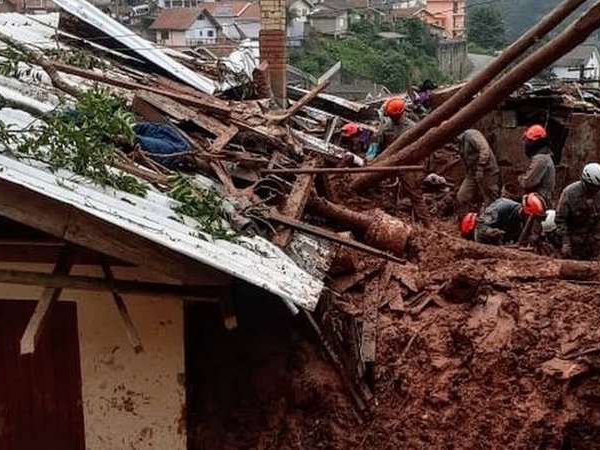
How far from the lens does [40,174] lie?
504 centimetres

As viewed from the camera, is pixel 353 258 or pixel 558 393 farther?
pixel 353 258

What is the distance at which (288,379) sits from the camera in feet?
20.3

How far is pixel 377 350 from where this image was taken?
21.3 ft

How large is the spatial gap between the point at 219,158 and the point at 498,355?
2856 millimetres

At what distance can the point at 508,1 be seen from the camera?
239 feet

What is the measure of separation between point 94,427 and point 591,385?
3803 millimetres

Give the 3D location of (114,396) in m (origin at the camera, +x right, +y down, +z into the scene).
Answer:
(-1.43, 1.32, 6.17)

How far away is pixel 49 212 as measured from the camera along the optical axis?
474 centimetres

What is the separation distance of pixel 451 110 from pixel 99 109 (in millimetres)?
4618

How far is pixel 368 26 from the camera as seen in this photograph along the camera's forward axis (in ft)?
158

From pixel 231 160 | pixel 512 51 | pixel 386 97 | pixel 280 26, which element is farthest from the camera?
pixel 386 97

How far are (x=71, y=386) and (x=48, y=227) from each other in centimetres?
199

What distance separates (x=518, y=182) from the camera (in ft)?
44.2

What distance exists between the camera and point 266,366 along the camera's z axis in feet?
20.6

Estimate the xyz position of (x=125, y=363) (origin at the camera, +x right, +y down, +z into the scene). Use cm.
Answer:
(-133, 105, 608)

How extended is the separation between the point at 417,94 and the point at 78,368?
10266 millimetres

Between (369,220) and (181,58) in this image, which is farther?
(181,58)

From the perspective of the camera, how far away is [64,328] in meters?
6.16

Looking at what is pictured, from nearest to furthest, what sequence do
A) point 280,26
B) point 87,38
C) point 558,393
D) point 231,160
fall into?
1. point 558,393
2. point 231,160
3. point 87,38
4. point 280,26

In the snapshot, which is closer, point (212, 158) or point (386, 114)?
point (212, 158)

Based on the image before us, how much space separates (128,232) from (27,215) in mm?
590

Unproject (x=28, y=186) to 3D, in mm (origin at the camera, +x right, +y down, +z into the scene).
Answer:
(-1513, -215, 4457)
